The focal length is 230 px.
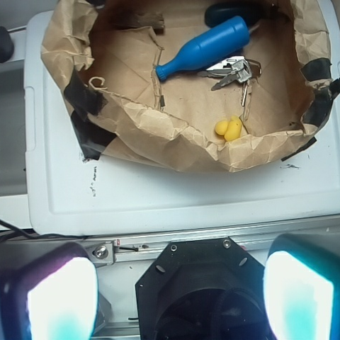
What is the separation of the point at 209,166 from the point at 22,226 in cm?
24.7

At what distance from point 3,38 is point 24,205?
0.216 metres

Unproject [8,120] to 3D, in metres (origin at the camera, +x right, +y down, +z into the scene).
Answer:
(-0.208, -0.064, 0.291)

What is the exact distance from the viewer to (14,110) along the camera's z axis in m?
0.291

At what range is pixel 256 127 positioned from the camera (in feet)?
0.914

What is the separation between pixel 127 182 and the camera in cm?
28.0

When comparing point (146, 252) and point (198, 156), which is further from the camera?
point (146, 252)

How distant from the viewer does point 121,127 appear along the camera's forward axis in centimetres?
17.7

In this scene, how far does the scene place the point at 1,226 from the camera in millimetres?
279

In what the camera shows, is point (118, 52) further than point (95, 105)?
Yes

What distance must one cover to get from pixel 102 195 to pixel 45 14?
0.834 feet

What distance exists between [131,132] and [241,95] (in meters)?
0.171

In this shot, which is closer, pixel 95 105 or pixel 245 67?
pixel 95 105

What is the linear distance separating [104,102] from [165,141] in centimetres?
5.1

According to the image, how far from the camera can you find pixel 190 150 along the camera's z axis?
0.168m

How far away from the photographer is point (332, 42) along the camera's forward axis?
0.282m

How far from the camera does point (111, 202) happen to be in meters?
0.278

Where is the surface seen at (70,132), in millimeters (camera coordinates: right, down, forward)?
(-122, -46, 285)

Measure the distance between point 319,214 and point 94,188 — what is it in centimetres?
27.2

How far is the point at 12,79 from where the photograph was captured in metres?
0.294

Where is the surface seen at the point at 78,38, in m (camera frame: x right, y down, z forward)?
(-0.081, -0.116, 0.202)
